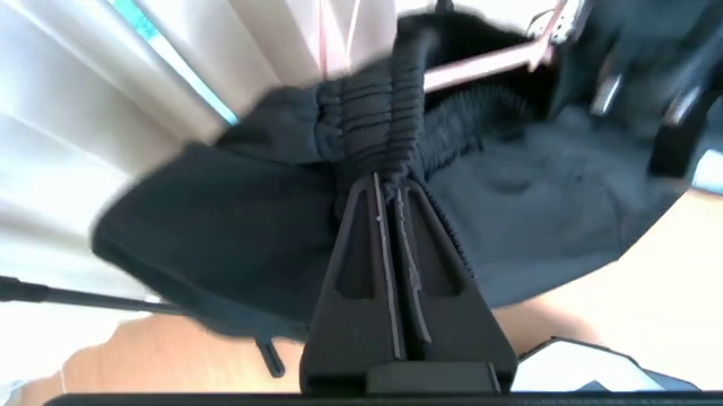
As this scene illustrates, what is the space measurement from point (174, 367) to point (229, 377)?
0.22 meters

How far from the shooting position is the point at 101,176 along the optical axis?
28.39 inches

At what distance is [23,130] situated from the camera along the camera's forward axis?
0.57 metres

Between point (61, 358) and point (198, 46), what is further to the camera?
point (61, 358)

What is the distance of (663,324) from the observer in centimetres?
101.4

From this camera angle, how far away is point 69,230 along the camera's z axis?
77.8cm

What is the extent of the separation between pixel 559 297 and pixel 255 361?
976 millimetres

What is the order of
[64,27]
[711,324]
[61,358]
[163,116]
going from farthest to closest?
[61,358] > [711,324] > [163,116] > [64,27]

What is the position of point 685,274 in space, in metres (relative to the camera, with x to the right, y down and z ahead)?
(0.940, 0.204, 1.048)

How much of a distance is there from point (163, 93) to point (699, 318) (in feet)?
4.68

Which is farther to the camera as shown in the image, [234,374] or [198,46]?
[234,374]

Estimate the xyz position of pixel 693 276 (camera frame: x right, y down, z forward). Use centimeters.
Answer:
(95.7, 20.9, 104.2)

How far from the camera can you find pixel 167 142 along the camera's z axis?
761 mm

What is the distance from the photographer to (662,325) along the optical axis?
101.5 cm

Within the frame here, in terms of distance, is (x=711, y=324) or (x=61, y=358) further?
(x=61, y=358)

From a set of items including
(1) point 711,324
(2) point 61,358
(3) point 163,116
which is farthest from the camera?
(2) point 61,358

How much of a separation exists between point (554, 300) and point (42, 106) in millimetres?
1259

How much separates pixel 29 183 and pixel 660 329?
151.0cm

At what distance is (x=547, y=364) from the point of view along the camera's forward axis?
83.5 centimetres

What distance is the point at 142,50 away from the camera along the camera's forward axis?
0.56 m

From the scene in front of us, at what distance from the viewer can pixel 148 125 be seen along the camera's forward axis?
0.70m

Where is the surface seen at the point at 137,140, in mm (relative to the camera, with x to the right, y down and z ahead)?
(-426, -123, 709)

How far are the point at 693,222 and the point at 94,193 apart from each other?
1.58 meters
